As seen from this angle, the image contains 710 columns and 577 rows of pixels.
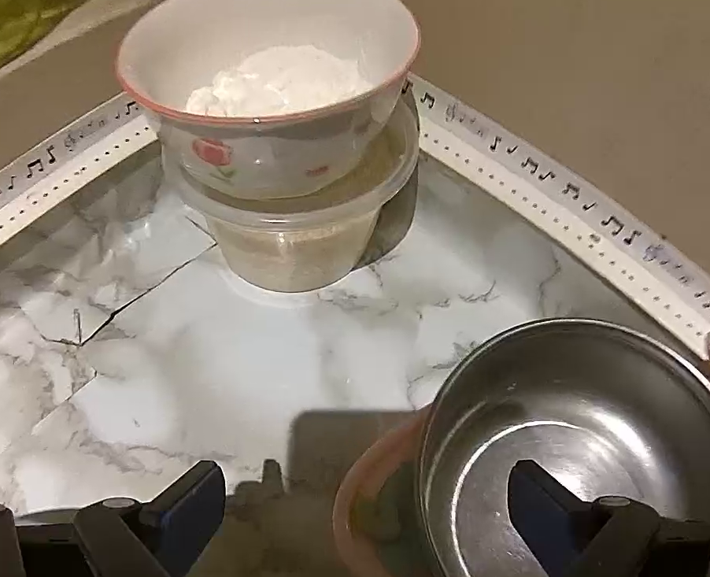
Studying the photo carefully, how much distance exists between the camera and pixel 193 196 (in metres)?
0.232

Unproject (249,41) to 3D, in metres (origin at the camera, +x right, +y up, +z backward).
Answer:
(-0.048, 0.113, -0.249)

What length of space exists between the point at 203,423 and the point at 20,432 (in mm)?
92

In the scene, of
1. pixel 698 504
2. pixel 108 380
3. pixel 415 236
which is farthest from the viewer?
pixel 415 236

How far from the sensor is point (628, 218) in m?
0.234

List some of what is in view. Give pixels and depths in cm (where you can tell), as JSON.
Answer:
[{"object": "marble-patterned counter", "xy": [296, 349], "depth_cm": 27.3}, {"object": "small steel bowl", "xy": [587, 475], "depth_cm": 18.7}, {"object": "clear plastic container", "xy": [296, 247]}]

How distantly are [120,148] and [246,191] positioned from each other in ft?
0.324

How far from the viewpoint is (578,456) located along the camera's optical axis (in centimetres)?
19.0

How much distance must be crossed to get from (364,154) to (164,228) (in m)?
0.139

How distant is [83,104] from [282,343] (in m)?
0.150

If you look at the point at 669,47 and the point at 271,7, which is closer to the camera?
the point at 669,47

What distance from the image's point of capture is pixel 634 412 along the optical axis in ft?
0.618

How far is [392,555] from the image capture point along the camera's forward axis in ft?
0.514

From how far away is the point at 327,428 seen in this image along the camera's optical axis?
0.250 m

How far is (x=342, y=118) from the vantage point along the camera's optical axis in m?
0.186

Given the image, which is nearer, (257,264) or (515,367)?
(515,367)

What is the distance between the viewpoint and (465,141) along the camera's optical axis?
0.274 metres

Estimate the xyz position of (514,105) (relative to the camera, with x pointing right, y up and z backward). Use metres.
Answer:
(0.070, 0.082, -0.246)
